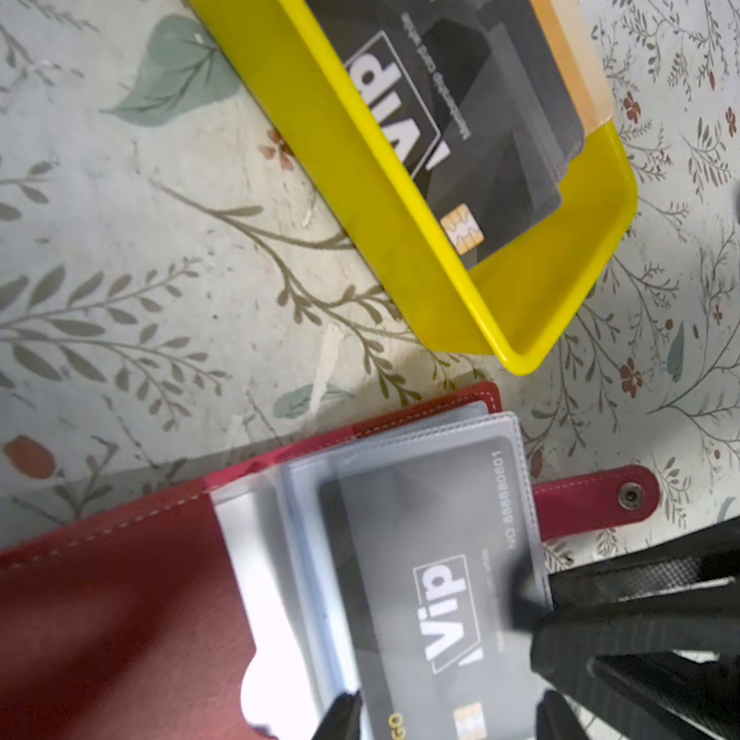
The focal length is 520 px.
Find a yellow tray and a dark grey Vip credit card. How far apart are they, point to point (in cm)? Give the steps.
Yellow tray: at (417, 263), depth ≈ 13.3 cm
Dark grey Vip credit card: at (427, 542), depth ≈ 12.6 cm
Difference across the image ≈ 6.5 cm
Depth difference = 13.3 − 12.6 = 0.7 cm
Distance = √(difference across the image² + depth difference²) = √(6.5² + 0.7²) = 6.5 cm
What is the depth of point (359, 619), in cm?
12.7
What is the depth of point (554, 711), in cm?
8.7
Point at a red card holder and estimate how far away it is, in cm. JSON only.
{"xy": [54, 665], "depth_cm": 10.1}
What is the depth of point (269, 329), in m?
0.14
